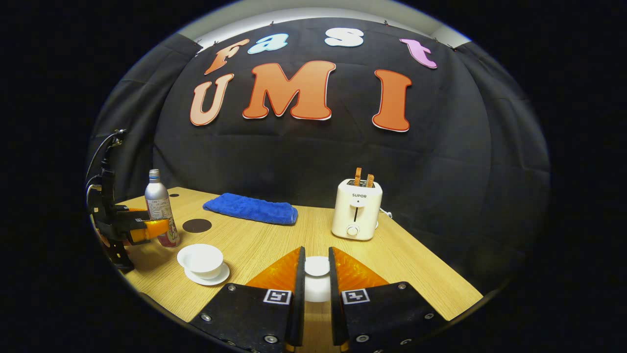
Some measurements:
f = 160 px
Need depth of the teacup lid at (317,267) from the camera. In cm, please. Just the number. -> 11.1
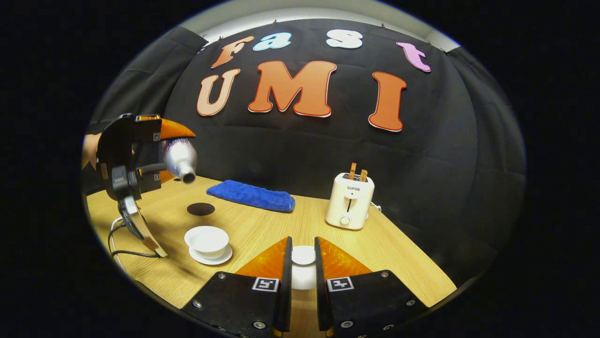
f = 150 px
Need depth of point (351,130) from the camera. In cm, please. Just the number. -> 55.3
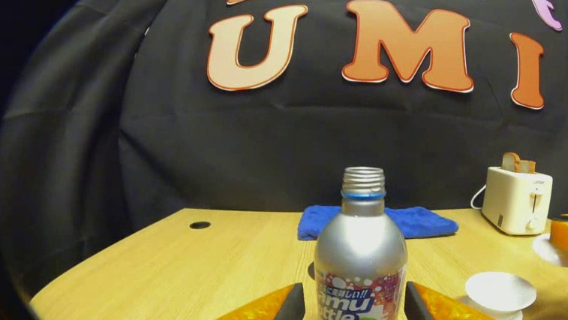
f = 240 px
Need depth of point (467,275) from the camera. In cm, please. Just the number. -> 22.7
